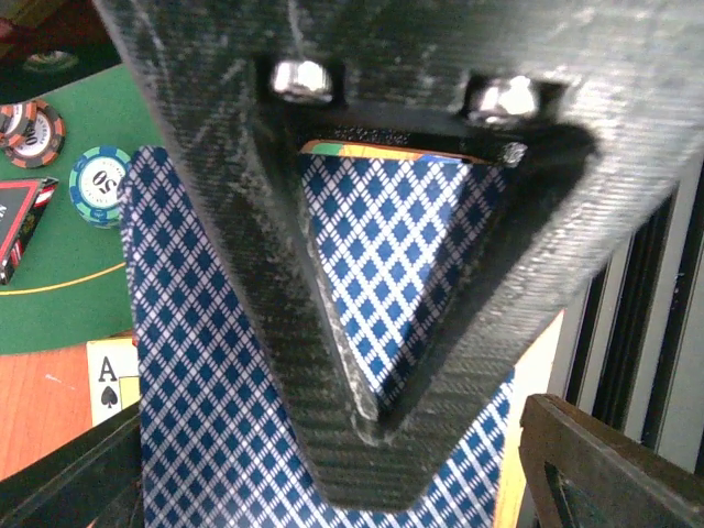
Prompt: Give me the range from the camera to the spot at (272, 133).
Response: 51 millimeters

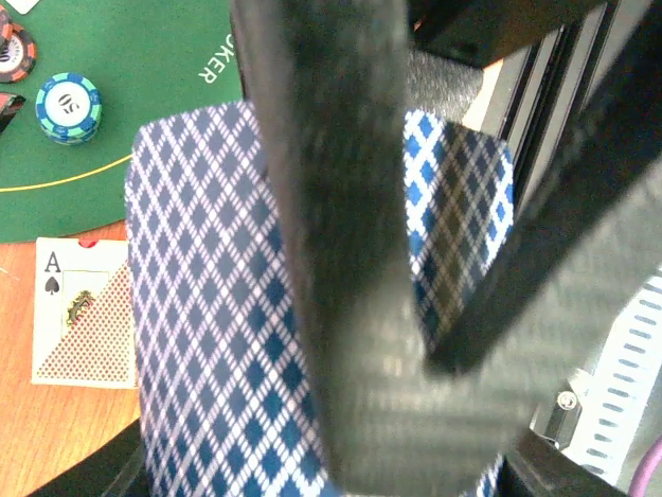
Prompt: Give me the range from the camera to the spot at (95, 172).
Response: 272 millimeters

